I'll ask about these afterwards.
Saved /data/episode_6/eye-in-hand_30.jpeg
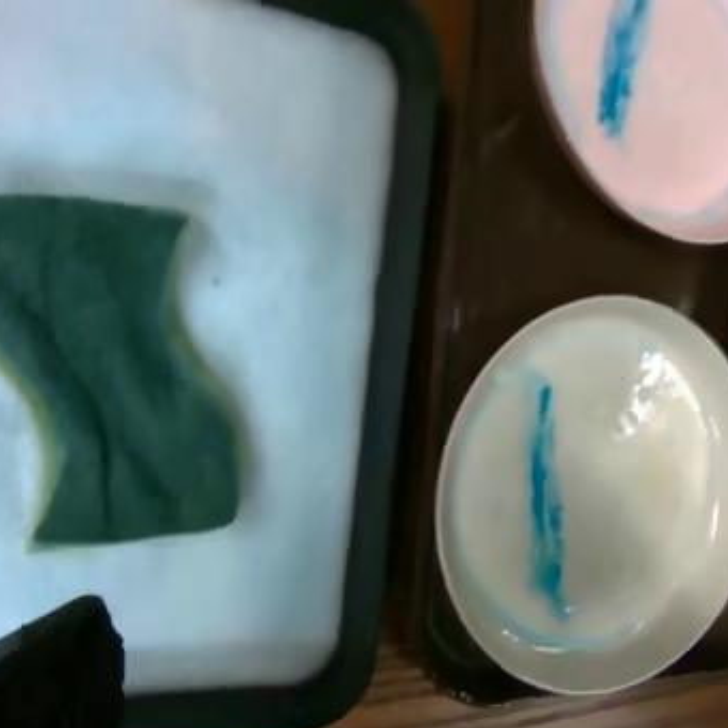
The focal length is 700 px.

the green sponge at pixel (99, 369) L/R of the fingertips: left
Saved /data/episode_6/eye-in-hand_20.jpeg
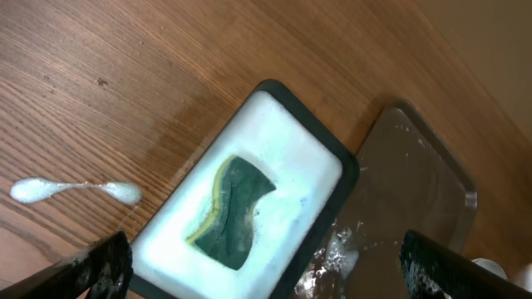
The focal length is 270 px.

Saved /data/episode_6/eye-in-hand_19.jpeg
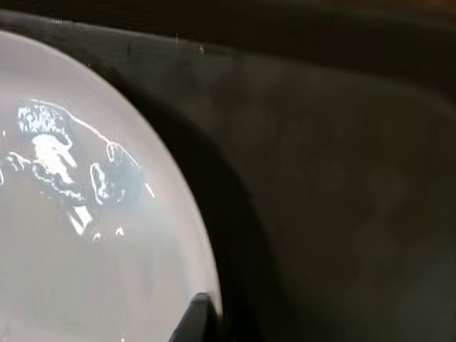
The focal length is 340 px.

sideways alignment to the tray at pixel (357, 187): right 4 cm
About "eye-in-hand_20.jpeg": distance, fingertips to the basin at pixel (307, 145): 29 cm
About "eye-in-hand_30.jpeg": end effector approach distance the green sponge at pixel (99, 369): 14 cm
